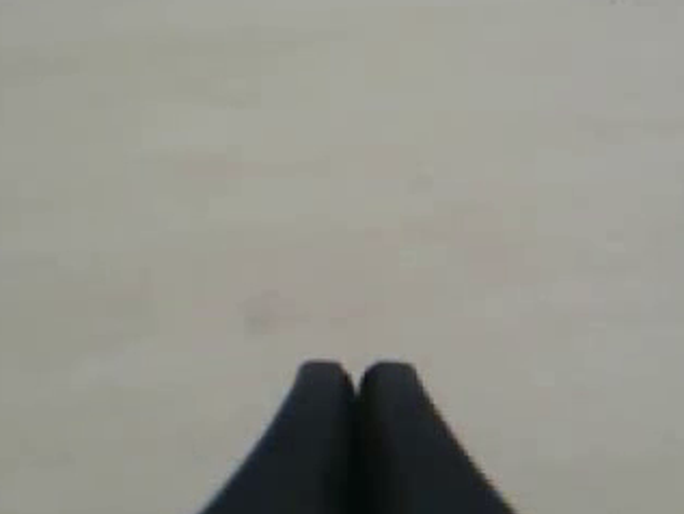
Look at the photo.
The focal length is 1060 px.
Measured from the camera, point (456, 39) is 54.4 cm away.
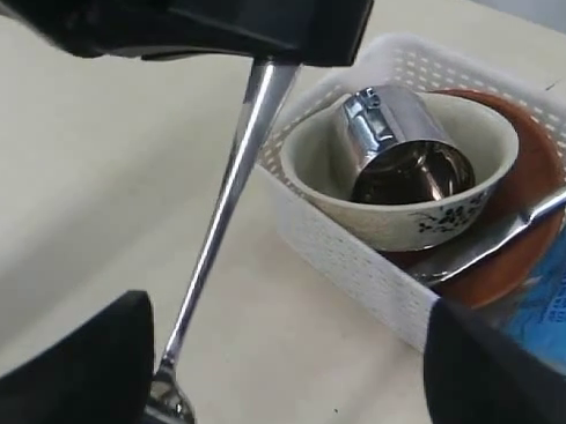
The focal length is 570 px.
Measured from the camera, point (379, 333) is 35.1 cm away.
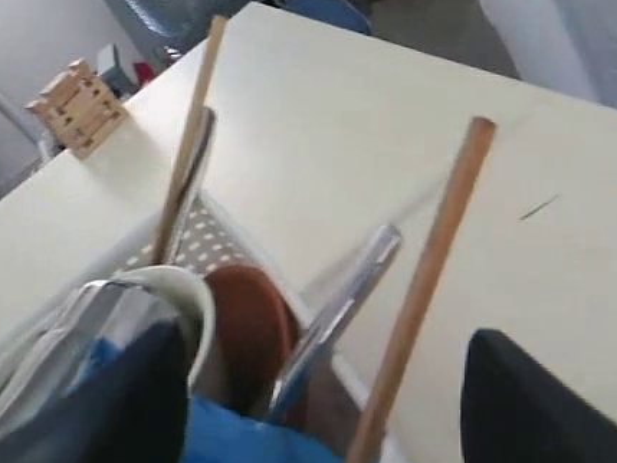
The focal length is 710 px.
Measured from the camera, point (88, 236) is 58.8 cm away.
